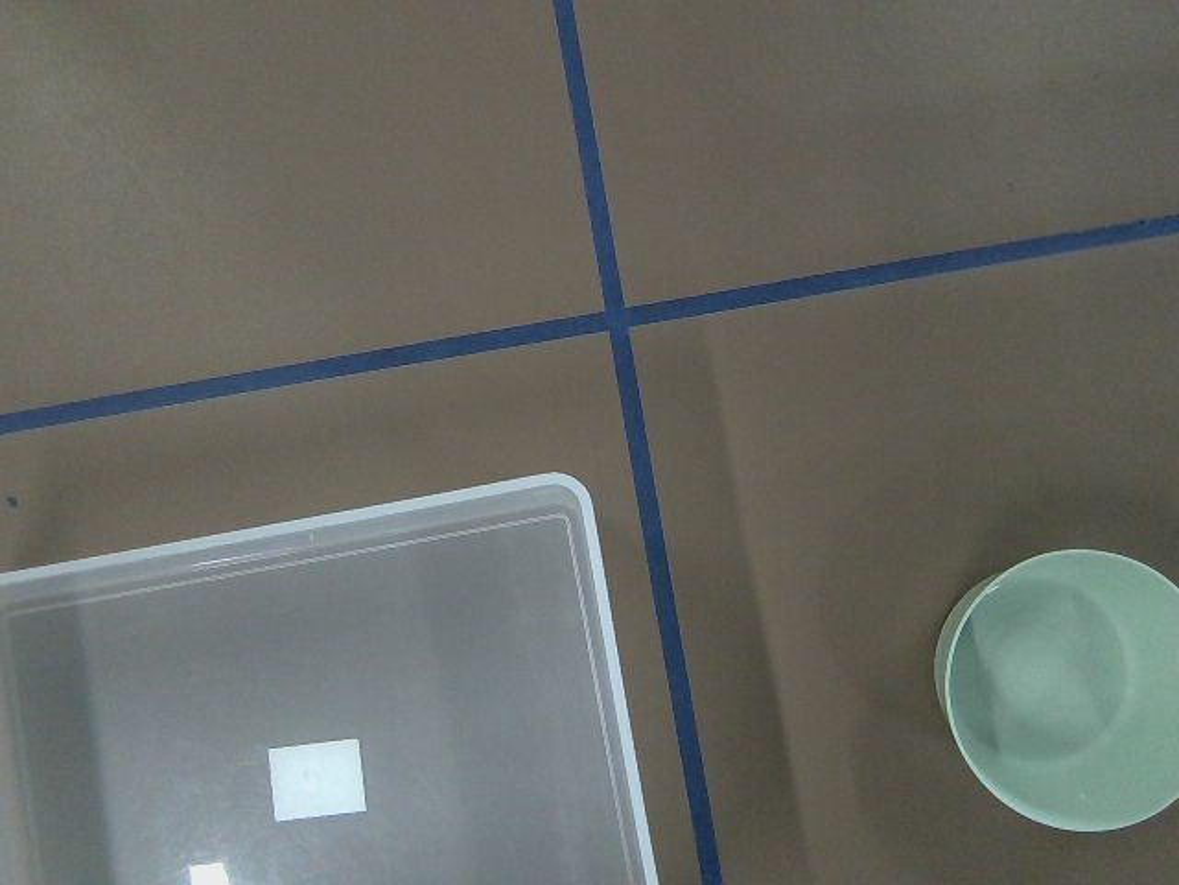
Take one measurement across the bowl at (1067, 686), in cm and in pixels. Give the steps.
Actual size ≈ 12.2 cm
Opposite edges: (1056, 552), (1056, 828)
Apparent size = 828 − 552 = 276 px
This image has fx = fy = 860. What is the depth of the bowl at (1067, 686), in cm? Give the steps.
Depth = focal length × actual size ÷ apparent size = 860 × 12.2 ÷ 276 = 38.0 cm
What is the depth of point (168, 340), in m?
0.432
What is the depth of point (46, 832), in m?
0.417
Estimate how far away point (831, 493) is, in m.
0.417
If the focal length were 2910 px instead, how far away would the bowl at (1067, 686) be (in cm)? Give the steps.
Depth = focal length × actual size ÷ apparent size = 2910 × 12.2 ÷ 276 = 128.6 cm
